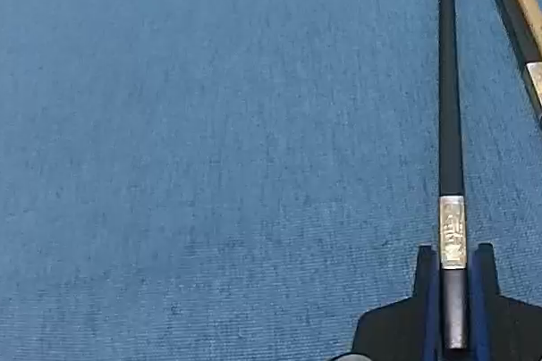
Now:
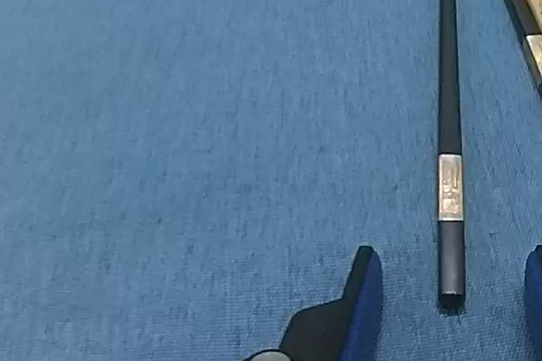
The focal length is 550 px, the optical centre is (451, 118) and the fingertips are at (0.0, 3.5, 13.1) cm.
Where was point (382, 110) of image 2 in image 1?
[372, 153]
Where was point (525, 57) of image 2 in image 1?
[526, 88]
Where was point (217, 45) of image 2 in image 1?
[200, 85]
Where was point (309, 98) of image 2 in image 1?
[295, 142]
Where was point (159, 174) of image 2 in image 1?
[142, 229]
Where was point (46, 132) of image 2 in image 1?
[31, 183]
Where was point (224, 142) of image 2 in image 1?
[207, 193]
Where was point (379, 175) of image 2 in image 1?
[369, 227]
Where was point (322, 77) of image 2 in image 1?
[309, 118]
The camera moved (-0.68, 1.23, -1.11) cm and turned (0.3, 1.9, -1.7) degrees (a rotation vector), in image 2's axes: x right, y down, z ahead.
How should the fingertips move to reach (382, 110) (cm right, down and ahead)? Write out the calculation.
In image 1: (372, 153)
Lens distortion: small
Without the rotation = (372, 153) rotated by (-0.3, -1.9, 1.7) degrees = (352, 153)
Shift in y = 153 - 110 = 43 px
Pixels from centre = 153 - 118 = 35 px
Depth = (focal length * move down - pixels from centre * move ahead) / shift = (550 * 1.23 - 35 * (-1.11)) / 43 = (676.5 - (-38.85)) / 43 = 715.35 / 43 = 16.6 cm
Right of the camera = (x - centre x) * depth / focal length = (382 - 451) * 16.6 / 550 = -2.1 cm
Down from the camera = (y - centre y) * depth / focal length = (110 - 118) * 16.6 / 550 = -0.2 cm
Offset = (right, down, depth) - fingertips = (-2.1, -0.2, 16.6) - (0.0, 3.5, 13.1) = (-2.1, -3.7, 3.5) cm
Would closing now pinch that exact spot? no
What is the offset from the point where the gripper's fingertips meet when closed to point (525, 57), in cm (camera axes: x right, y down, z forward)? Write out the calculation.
In image 1: (526, 88)
Lens distortion: small
Without the rotation = (526, 88) rotated by (-0.3, -1.9, 1.7) degrees = (508, 93)
Shift in y = 93 - 57 = 36 px
Pixels from centre = 93 - 118 = -25 px
Depth = (focal length * move down - pixels from centre * move ahead) / shift = (550 * 1.23 - (-25) * (-1.11)) / 36 = (676.5 - 27.75) / 36 = 648.75 / 36 = 18.0 cm
Right of the camera = (x - centre x) * depth / focal length = (525 - 451) * 18.0 / 550 = 2.4 cm
Down from the camera = (y - centre y) * depth / focal length = (57 - 118) * 18.0 / 550 = -2.0 cm
Offset = (right, down, depth) - fingertips = (2.4, -2.0, 18.0) - (0.0, 3.5, 13.1) = (2.4, -5.5, 4.9) cm
Would closing now pinch that exact spot? no
